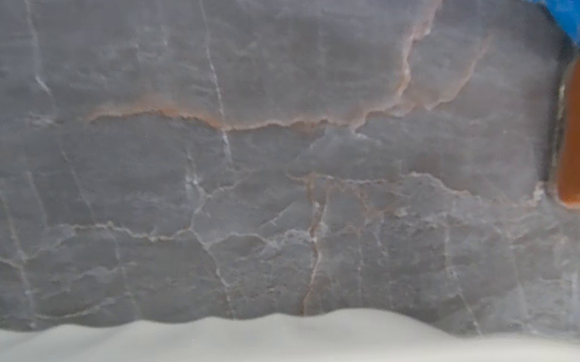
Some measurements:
Range to the spot at pixel (358, 115)? In cm, please. A rough figure will do. Just the number.

10

How far is the spot at pixel (358, 115) away from the spot at pixel (49, 1)? In cm, please. A rough figure will do. Just the number.

8

The spot at pixel (49, 1) — depth? In cm, please. A rough figure will do. Just the number.

10

distance camera the spot at pixel (469, 275)
In cm, please. A rough figure will do. Just the number.

10

